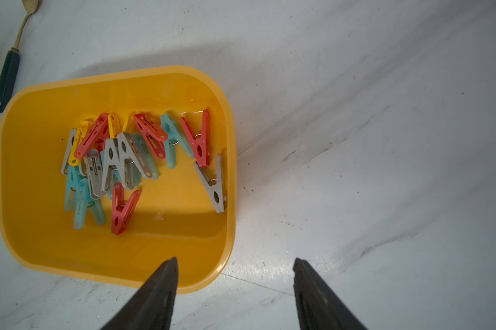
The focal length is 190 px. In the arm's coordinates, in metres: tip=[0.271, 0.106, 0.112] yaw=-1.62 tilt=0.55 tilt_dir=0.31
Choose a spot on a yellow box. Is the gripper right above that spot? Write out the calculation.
Yellow box: pixel (34, 128)
Going straight down, the gripper lands at: (258, 221)
Offset right in the image ~ -0.239 m
Offset up in the image ~ 0.091 m
Image right, in the arm's axes = (cos(yaw), sin(yaw)) = (cos(-1.62), sin(-1.62)) = (-0.049, -0.999)
Image up, in the arm's axes = (-sin(yaw), cos(yaw)) = (0.999, -0.049)
Move = offset right * image right + offset up * image up = -0.239 * (-0.049, -0.999) + 0.091 * (0.999, -0.049) = (0.103, 0.234) m
New position = tip + move = (0.271, 0.106) + (0.103, 0.234) = (0.374, 0.340) m
Distance to move = sqrt(0.103**2 + 0.234**2) = 0.256 m
Lined up (within 0.02 m)? 0.256 >= 0.02, so no
